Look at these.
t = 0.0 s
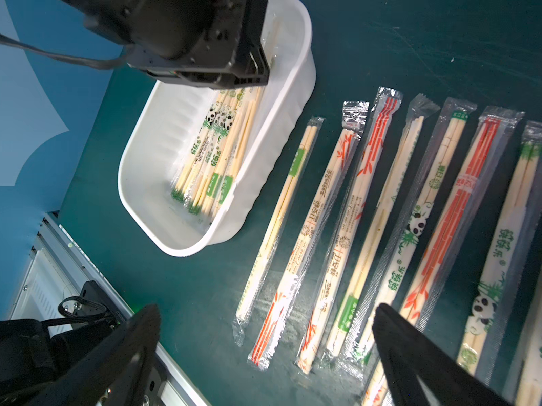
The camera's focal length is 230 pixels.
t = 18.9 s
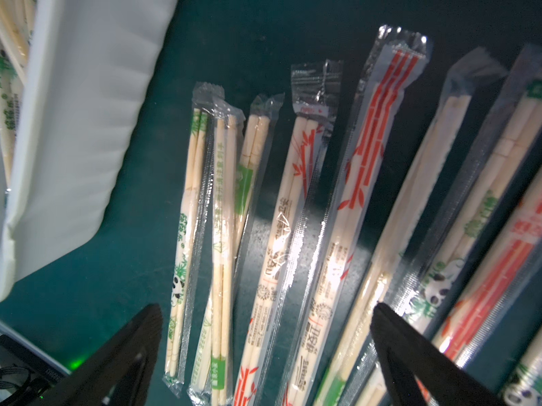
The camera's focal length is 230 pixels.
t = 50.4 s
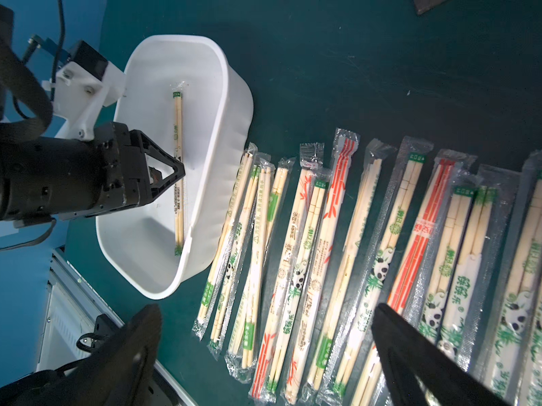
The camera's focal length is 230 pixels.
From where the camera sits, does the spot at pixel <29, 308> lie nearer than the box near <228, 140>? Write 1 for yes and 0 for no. 0
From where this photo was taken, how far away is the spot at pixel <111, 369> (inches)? 2.6 inches or so.
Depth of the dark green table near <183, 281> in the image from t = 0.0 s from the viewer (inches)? Around 11.0 inches.
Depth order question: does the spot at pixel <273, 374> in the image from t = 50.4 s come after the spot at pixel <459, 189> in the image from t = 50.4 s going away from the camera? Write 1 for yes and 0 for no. 1
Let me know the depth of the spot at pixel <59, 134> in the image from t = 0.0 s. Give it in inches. 15.7 inches from the camera.
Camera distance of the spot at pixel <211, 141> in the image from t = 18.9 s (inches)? Maybe 5.2 inches.
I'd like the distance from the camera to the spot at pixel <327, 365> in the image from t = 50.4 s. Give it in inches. It's roughly 8.4 inches from the lens.
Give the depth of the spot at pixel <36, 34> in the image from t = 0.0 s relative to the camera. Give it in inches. It's 12.7 inches away.
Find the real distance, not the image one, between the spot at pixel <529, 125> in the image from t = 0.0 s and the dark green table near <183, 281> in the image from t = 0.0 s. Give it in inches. Best guess: 13.5 inches.
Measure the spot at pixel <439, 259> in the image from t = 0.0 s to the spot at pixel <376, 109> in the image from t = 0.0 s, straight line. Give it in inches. Around 5.1 inches.
